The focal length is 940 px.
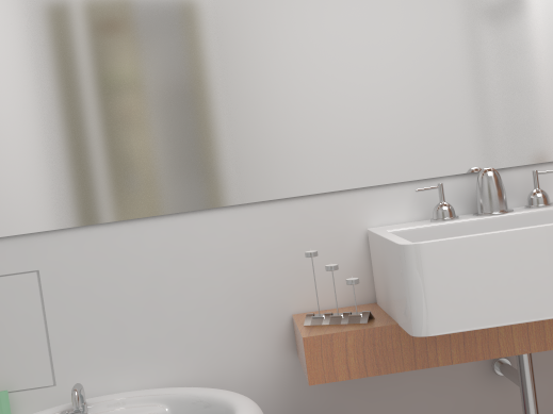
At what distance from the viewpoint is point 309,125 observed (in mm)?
2676

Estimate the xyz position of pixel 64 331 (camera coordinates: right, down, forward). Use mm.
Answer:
(-601, 353, 2675)

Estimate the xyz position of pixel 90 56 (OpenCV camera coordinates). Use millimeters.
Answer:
(-521, -419, 2633)

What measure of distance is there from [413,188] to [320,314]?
1.56ft

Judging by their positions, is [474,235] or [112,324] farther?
[112,324]

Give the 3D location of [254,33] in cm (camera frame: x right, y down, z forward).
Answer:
(-6, -49, 266)

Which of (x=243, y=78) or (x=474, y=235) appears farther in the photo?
(x=243, y=78)

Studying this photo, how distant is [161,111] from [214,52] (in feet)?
0.73

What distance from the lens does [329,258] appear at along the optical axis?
271 cm

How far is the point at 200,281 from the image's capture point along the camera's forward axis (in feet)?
8.82

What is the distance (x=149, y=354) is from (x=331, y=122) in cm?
84

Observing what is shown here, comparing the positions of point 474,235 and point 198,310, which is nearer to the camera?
point 474,235

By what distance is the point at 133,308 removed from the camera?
8.80 feet

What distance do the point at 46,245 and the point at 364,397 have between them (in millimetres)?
1009

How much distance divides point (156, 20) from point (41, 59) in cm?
34

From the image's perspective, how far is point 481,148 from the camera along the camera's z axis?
2.71 m

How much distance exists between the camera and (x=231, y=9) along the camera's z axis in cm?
265

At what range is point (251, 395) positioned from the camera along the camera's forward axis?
8.90 ft

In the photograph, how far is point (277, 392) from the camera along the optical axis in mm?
2716

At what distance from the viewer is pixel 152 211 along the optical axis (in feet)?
8.74

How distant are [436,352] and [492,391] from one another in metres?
0.48
